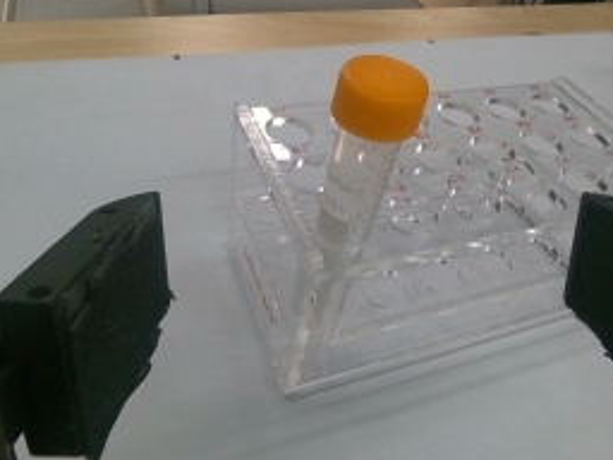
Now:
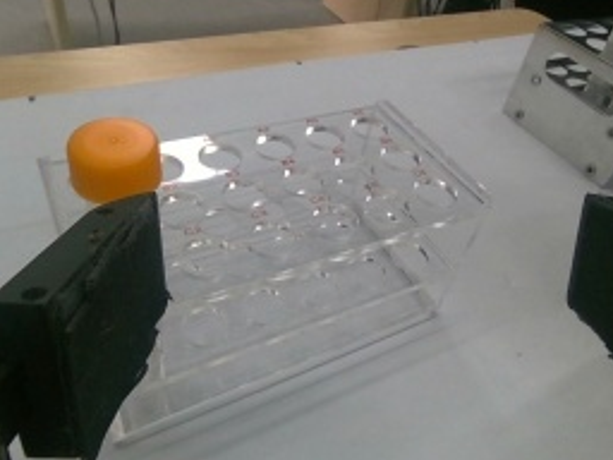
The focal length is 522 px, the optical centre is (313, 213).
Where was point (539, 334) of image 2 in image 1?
out of view
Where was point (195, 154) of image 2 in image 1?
hidden
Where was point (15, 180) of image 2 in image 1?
[170, 133]
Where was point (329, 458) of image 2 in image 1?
[497, 437]
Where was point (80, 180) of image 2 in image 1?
[355, 113]
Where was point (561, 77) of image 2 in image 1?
out of view
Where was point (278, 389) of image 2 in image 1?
[440, 361]
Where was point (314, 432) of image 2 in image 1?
[480, 408]
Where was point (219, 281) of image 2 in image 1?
[428, 239]
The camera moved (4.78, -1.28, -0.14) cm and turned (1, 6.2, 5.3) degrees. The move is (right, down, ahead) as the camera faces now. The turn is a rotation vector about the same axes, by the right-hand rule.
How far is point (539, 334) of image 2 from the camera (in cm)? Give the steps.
In image 1: out of view, so can't triangulate
Estimated depth ≈ 25.2 cm
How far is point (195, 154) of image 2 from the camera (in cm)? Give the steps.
In image 1: hidden, so can't triangulate
Estimated depth ≈ 20.3 cm
